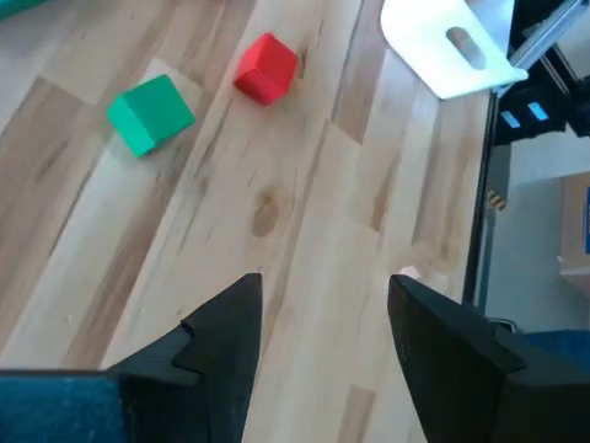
Which side of the green cube located at 150,113 is the red cube located at 267,65 not on, left or right?
Answer:
Left
Trimming a strip off just one side edge, which side, right or left, would you crop to cut out the red cube located at 267,65 but keep the green cube located at 150,113?
Answer:
Right
